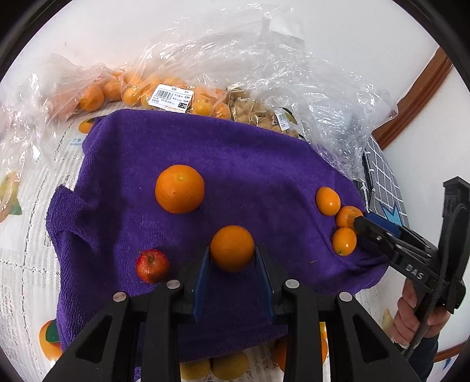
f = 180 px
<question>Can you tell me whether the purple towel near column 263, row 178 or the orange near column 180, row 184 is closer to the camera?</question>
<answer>The orange is closer.</answer>
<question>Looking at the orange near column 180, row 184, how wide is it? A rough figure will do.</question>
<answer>It measures about 4 cm.</answer>
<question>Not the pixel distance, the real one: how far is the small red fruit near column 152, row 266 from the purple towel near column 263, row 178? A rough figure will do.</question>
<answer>It comes to 15 cm.</answer>
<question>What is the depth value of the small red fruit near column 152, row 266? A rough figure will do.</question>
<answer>Maybe 10 cm.</answer>
